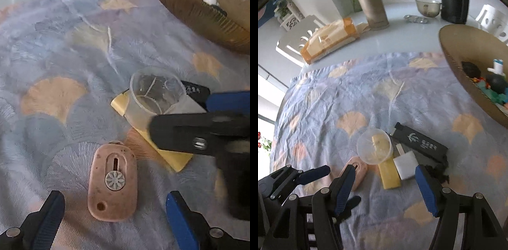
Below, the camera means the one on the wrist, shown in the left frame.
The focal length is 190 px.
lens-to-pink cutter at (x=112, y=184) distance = 129 millimetres.
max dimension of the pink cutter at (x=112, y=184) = 58 millimetres.
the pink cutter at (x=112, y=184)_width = 33 millimetres.
